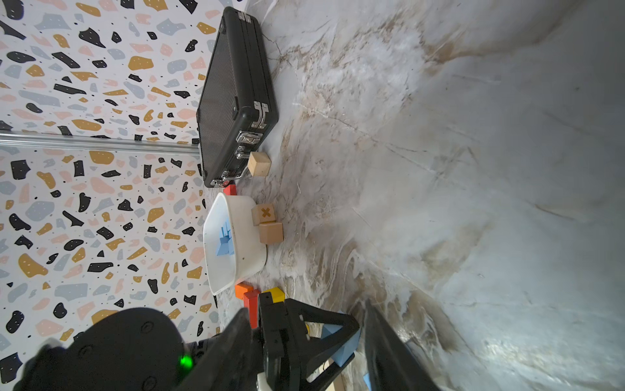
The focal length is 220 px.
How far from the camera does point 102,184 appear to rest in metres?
0.753

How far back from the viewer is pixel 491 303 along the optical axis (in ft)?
0.479

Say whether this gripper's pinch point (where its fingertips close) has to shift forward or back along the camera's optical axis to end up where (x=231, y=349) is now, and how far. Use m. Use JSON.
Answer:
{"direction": "back", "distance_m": 0.022}

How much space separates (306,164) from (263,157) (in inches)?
4.47

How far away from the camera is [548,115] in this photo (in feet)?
0.402

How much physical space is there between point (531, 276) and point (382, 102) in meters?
0.160

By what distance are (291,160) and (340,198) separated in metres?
0.116

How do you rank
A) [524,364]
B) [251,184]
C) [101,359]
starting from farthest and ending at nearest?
1. [251,184]
2. [524,364]
3. [101,359]

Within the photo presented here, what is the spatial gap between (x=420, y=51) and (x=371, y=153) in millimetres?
85

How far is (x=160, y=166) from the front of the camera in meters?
0.865

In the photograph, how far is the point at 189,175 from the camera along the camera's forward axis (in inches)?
35.95

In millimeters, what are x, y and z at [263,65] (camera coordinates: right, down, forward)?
(-76, -205, 375)

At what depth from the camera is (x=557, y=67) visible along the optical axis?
119 mm

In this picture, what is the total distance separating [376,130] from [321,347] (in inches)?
7.55

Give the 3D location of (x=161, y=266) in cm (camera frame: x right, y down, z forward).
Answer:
(-51.8, 24.1, 77.8)

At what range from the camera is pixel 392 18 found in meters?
0.195

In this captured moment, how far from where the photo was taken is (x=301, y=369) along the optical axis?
0.180 metres

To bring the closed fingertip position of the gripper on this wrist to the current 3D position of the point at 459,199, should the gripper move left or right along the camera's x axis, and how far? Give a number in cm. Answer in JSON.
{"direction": "right", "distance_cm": 10.9}

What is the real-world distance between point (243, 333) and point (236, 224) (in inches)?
12.40

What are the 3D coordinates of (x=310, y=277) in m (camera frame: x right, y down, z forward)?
(0.004, 0.109, 0.307)

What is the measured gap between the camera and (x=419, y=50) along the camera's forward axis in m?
0.177

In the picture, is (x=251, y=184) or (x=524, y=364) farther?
(x=251, y=184)

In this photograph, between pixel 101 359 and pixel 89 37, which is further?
pixel 89 37

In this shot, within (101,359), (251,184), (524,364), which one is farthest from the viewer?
(251,184)

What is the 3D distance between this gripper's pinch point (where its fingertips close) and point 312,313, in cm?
14.5

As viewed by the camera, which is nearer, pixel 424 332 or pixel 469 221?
pixel 469 221

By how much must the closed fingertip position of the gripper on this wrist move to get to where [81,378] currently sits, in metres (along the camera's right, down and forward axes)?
(-0.111, 0.033, 0.011)
